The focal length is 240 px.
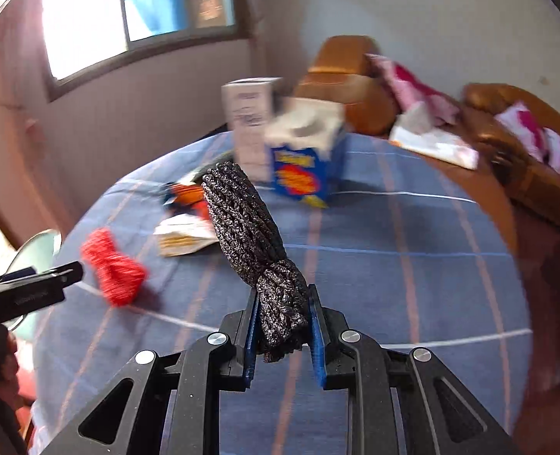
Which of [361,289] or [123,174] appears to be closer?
[361,289]

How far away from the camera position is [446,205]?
245 millimetres

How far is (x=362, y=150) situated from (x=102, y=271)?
382 millimetres

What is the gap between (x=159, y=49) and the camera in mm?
1067

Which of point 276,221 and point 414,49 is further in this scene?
point 414,49

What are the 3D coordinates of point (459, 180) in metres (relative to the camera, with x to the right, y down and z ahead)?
(0.635, -0.171, 0.661)

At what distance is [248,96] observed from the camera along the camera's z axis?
0.239m

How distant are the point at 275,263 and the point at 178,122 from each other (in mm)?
1716

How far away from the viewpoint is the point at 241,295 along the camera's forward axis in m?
0.194

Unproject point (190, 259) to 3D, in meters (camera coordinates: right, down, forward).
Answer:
(-0.089, 0.031, 0.226)

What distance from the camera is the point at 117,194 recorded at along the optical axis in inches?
12.26

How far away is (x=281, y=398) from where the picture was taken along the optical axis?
0.429 feet

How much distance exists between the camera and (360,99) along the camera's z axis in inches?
34.45

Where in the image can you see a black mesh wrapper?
[245, 228]

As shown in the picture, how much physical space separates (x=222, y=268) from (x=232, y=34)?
221.8 centimetres

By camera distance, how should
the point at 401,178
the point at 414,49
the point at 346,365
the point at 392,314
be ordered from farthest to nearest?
1. the point at 414,49
2. the point at 401,178
3. the point at 392,314
4. the point at 346,365

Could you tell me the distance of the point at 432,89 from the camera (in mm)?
1216

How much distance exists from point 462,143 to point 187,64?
1779mm
